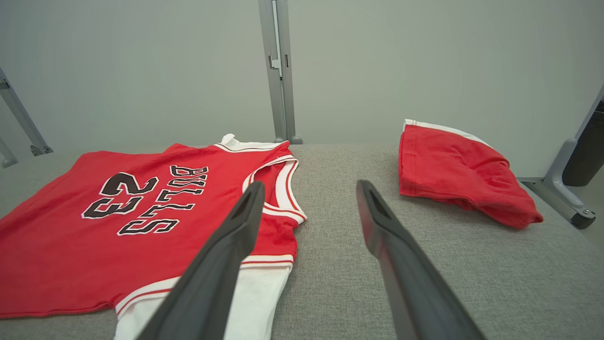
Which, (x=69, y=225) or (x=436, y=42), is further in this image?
(x=436, y=42)

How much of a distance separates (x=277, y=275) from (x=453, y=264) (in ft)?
0.56

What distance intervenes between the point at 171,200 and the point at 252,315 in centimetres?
20.0

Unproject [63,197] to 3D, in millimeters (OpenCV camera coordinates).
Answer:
(-342, 42, 319)

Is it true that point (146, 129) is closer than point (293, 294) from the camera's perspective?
No

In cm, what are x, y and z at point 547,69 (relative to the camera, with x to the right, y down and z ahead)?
(71.2, -28.6, 63.2)

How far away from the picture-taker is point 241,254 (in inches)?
3.15

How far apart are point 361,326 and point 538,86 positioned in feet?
2.93

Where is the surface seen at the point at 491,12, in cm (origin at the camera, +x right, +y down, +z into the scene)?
(49.8, -40.8, 57.8)

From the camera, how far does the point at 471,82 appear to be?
0.67 m

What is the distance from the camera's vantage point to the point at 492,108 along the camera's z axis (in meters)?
0.70

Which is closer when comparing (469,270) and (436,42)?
(469,270)

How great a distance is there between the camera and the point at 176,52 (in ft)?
2.24

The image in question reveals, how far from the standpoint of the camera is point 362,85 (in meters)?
0.70

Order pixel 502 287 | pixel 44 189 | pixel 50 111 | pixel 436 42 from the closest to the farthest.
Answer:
pixel 502 287
pixel 44 189
pixel 436 42
pixel 50 111

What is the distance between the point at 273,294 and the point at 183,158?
0.30m

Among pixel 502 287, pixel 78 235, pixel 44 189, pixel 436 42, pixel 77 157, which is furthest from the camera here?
pixel 436 42

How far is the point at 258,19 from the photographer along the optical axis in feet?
2.06

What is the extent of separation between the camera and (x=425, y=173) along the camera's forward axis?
292 mm

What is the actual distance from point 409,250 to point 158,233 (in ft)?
0.93

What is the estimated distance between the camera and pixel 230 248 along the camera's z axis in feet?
0.24

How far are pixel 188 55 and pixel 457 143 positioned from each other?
0.73m

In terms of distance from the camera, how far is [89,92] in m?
0.76
